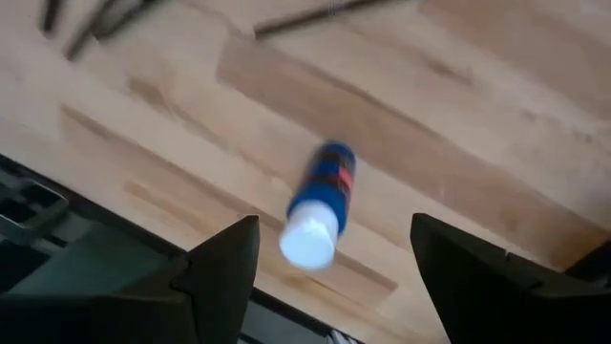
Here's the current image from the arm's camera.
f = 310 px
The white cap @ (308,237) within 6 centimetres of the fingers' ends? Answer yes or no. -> yes
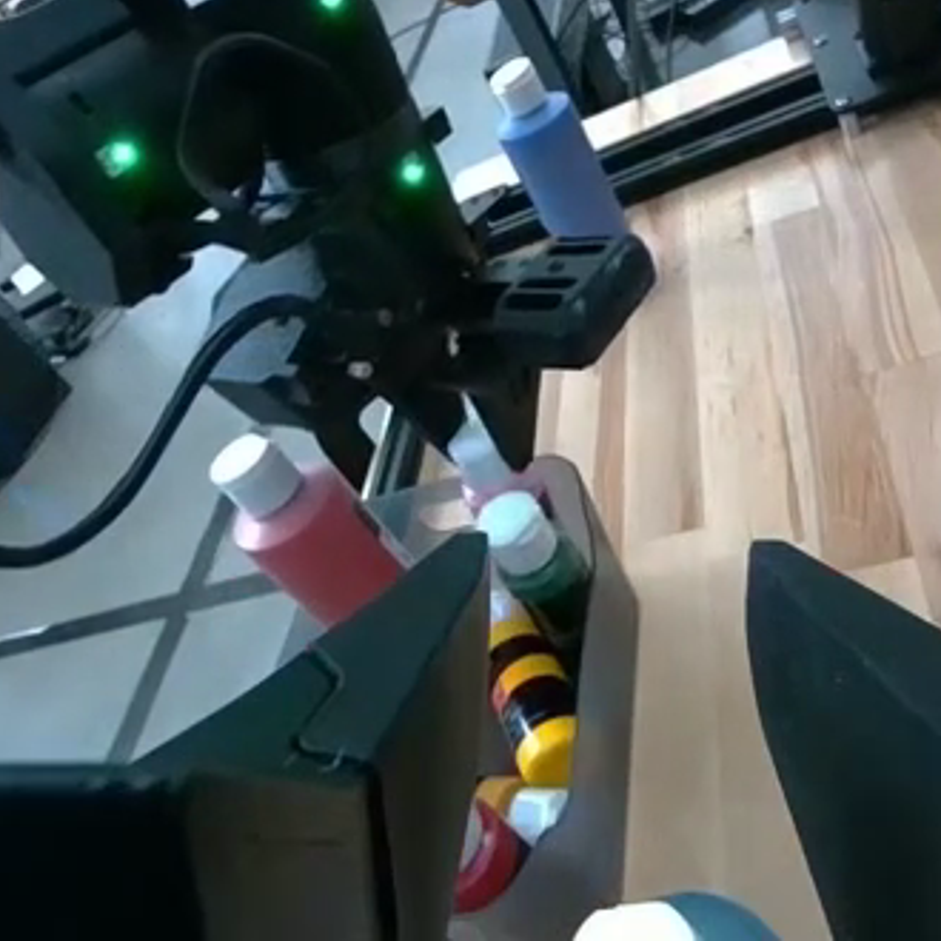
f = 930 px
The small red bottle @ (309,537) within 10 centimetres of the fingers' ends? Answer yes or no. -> no
